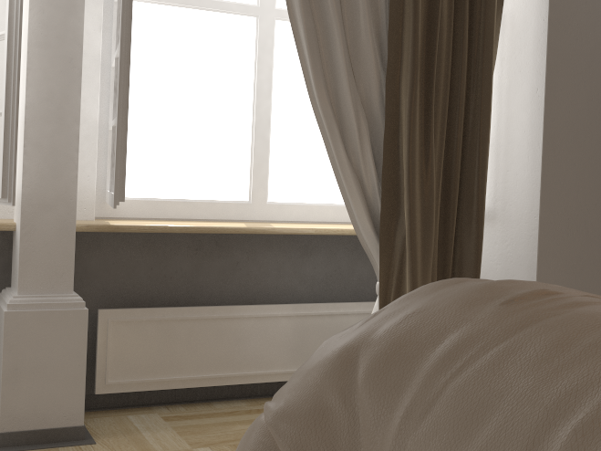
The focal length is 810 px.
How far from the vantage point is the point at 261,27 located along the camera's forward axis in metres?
3.79

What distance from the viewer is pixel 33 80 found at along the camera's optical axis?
2.91m

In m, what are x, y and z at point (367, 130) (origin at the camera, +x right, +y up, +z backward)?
(0.26, 0.37, -3.10)

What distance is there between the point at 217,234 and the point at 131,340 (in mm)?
610

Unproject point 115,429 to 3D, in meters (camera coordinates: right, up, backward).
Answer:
(-0.73, -0.80, -3.20)

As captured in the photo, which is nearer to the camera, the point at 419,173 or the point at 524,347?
the point at 524,347

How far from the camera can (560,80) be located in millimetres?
3299

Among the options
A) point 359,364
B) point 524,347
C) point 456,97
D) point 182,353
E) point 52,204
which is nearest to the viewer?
point 524,347

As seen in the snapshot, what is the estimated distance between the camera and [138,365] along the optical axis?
11.2 ft

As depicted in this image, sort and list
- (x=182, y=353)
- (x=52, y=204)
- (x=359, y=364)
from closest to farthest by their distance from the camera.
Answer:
1. (x=359, y=364)
2. (x=52, y=204)
3. (x=182, y=353)

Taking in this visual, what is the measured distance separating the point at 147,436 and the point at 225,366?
564 mm

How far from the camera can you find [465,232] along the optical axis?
3.26 meters

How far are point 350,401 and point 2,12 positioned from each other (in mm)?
2845

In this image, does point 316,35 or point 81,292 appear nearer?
point 316,35

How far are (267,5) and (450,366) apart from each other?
10.7 ft

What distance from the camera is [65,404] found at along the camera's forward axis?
9.83ft

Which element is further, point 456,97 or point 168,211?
point 168,211

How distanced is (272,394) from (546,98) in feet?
5.91

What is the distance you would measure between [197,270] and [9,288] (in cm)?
85

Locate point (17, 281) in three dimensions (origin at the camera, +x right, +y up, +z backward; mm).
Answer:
(-1032, -205, -2936)

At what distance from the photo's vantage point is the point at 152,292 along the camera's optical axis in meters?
3.54

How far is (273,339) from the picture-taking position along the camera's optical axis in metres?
3.69

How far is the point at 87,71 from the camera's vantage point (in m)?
3.34
